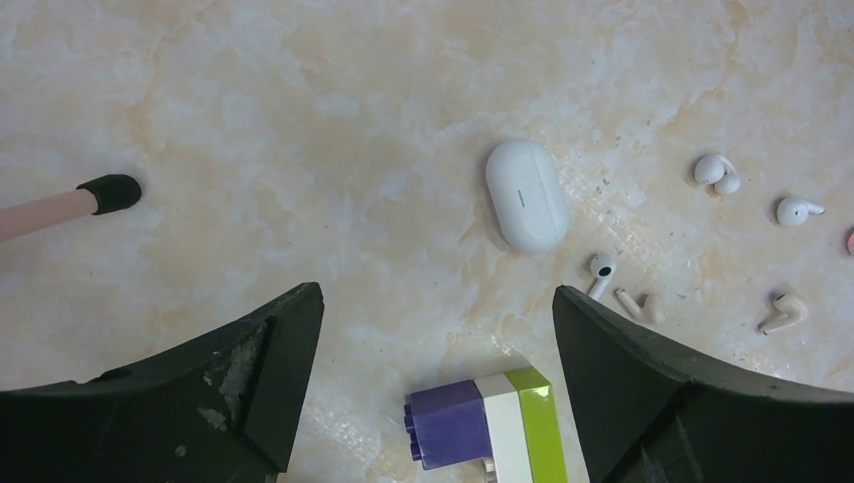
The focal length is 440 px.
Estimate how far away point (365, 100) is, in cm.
25.8
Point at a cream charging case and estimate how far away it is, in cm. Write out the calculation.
Pixel: (526, 193)
Edge pixels: (510, 141), (544, 251)
Size in pixels = sqrt((544 - 510)**2 + (251 - 141)**2) = 115 px
Physical size ~ 6.5 cm
Distance from the camera = focal length * physical size / size in pixels = 440 * 6.5 / 115 = 24.9 cm
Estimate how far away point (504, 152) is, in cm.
24.5
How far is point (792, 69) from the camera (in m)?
0.278
